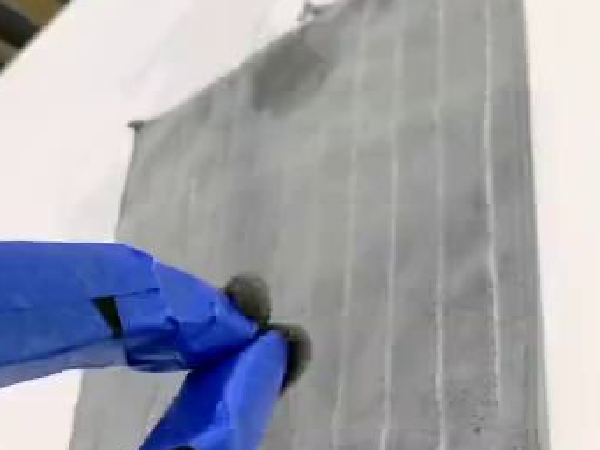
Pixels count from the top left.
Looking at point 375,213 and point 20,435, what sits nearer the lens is point 375,213.
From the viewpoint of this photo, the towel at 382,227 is thirty-three centimetres away.
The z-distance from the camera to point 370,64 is thirty-seven centimetres.
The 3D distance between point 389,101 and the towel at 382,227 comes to six centimetres.
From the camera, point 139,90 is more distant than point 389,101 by eighteen centimetres.
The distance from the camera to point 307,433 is thirty-two centimetres.
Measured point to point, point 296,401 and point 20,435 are twenty-three centimetres apart.
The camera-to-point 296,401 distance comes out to thirty-three centimetres.
